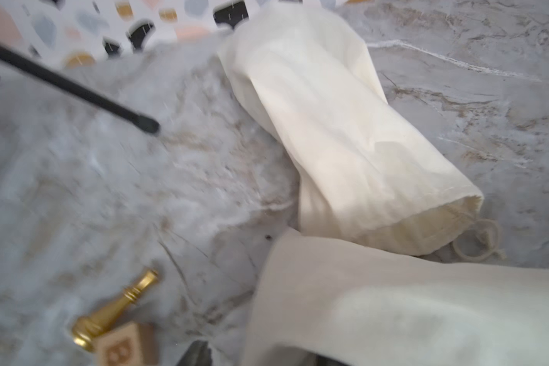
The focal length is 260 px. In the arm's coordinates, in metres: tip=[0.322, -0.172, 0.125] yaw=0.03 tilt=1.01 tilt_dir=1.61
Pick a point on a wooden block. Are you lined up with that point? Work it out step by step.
Wooden block: at (127, 346)
Where the gripper would land, going straight down: (267, 361)
Error right in the picture ~ -0.099 m
Error up in the picture ~ 0.009 m
Picture right, in the arm's axes = (cos(yaw), sin(yaw)) = (cos(0.03), sin(0.03)) = (1.000, 0.030)
Picture up, in the arm's axes = (-sin(yaw), cos(yaw)) = (-0.030, 1.000)
Move = error right * picture right + error up * picture up = -0.099 * (1.000, 0.030) + 0.009 * (-0.030, 1.000) = (-0.099, 0.006) m
Goal = tip + move = (0.322, -0.172) + (-0.099, 0.006) = (0.223, -0.166) m
Distance to move = sqrt((-0.099)**2 + 0.006**2) = 0.099 m
Lined up (within 0.02 m)? 0.099 >= 0.02, so no
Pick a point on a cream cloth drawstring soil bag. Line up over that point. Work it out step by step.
Cream cloth drawstring soil bag: at (387, 196)
Where the gripper would land, going straight down: (267, 361)
Error right in the picture ~ 0.097 m
Error up in the picture ~ 0.107 m
Picture right, in the arm's axes = (cos(yaw), sin(yaw)) = (cos(0.03), sin(0.03)) = (1.000, 0.030)
Picture up, in the arm's axes = (-sin(yaw), cos(yaw)) = (-0.030, 1.000)
Move = error right * picture right + error up * picture up = 0.097 * (1.000, 0.030) + 0.107 * (-0.030, 1.000) = (0.094, 0.110) m
Goal = tip + move = (0.322, -0.172) + (0.094, 0.110) = (0.416, -0.062) m
Distance to move = sqrt(0.094**2 + 0.110**2) = 0.145 m
Lined up before the move (within 0.02 m)? 0.145 >= 0.02, so no
